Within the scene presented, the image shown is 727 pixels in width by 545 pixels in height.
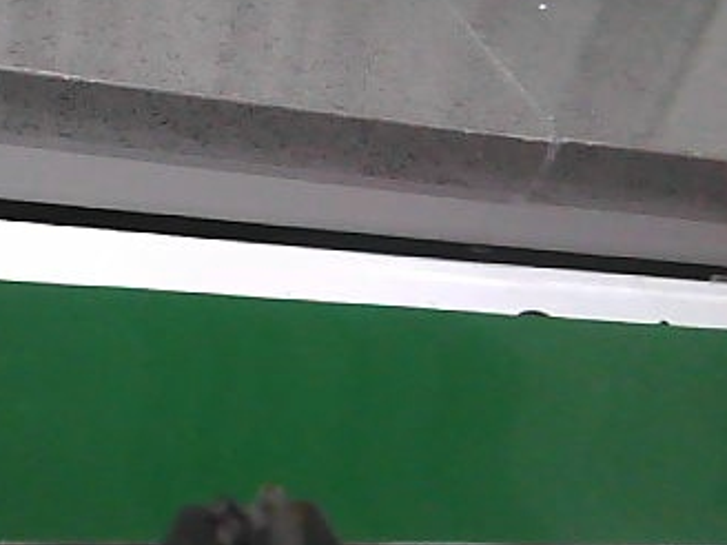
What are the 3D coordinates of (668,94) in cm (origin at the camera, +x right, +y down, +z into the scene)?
(21.3, -12.5, 81.2)

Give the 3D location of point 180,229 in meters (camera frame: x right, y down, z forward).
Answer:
(-0.112, -0.027, 0.662)

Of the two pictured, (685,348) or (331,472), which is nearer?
(331,472)

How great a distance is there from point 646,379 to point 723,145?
28.0 cm

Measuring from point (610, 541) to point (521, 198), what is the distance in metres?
0.318

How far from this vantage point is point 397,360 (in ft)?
1.598

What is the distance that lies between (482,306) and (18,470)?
1.211 ft

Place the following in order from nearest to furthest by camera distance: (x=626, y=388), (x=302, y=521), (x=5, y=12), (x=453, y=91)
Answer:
(x=302, y=521) → (x=626, y=388) → (x=5, y=12) → (x=453, y=91)

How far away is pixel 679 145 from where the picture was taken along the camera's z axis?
28.66 inches

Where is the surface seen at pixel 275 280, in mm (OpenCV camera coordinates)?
(-52, 4, 642)

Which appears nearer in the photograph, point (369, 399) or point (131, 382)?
point (131, 382)

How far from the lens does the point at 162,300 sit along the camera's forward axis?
18.77 inches

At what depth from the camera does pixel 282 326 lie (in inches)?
19.07

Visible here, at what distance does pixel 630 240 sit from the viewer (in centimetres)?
76.1

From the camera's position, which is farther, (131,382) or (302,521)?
(131,382)

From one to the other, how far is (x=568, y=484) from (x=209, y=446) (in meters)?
0.147

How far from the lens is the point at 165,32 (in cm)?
66.6

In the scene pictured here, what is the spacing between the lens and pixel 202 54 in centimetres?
65.1

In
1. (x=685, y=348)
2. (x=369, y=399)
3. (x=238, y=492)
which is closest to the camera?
(x=238, y=492)

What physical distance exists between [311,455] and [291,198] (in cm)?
27.8

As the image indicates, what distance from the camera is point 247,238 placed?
0.679 m

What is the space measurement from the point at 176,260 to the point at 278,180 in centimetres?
8.1

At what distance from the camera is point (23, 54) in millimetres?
583
